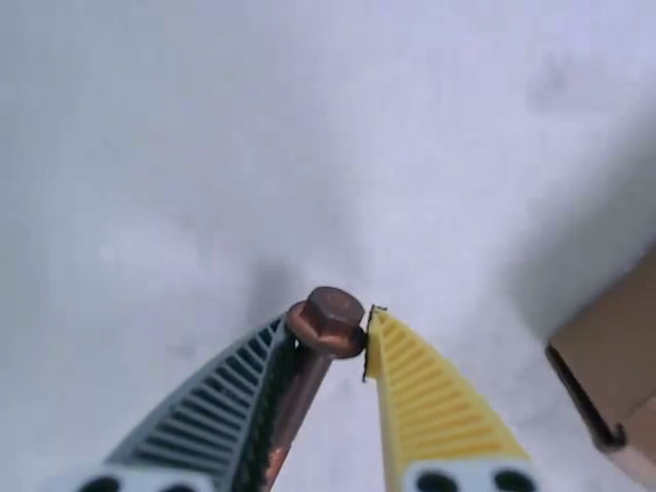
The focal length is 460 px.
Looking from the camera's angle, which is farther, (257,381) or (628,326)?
(628,326)

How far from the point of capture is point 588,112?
12.2 cm

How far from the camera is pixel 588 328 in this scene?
0.463 ft

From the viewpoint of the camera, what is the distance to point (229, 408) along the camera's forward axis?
0.299ft

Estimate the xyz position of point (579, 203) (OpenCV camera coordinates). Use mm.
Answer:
(72, -13, 133)

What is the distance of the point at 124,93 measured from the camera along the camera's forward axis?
123 mm

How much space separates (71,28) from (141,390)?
11.0cm

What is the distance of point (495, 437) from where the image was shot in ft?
0.273

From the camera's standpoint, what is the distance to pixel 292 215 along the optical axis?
13.5 centimetres

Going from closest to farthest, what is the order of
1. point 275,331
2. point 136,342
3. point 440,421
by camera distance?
point 440,421 < point 275,331 < point 136,342

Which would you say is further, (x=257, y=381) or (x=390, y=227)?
(x=390, y=227)

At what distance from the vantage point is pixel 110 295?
14.4cm

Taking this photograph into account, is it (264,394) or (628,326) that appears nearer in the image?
(264,394)

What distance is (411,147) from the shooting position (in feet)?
0.418

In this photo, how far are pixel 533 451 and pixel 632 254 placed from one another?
0.079 meters

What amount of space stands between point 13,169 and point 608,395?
172 mm

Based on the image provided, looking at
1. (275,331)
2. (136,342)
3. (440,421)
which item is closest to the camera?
(440,421)

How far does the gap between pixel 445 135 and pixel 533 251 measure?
46 mm

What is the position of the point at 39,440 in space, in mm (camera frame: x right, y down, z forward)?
(-102, 68, 163)

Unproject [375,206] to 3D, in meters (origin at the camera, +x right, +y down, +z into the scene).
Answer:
(0.014, -0.012, 0.134)

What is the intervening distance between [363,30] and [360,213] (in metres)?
0.048

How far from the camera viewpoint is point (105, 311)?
145mm

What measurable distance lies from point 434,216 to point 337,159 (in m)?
0.033
